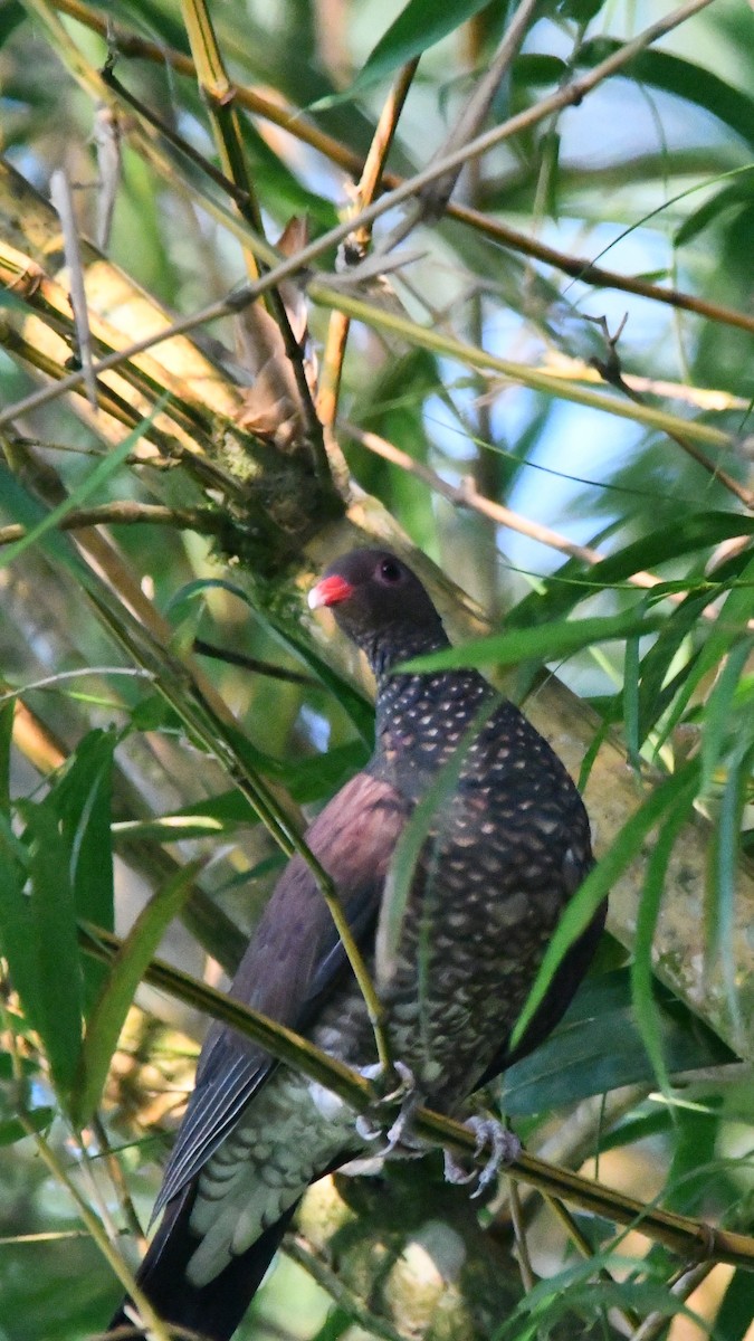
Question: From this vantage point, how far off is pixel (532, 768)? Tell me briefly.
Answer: 112.5cm, roughly.

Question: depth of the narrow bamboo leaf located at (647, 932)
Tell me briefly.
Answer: I'd say 82.1cm.

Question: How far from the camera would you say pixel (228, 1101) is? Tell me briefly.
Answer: Roughly 112.5cm.

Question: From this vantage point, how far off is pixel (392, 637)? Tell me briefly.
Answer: Its depth is about 121.1cm.

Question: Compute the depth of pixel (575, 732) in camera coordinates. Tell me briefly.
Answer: About 115.3cm from the camera.

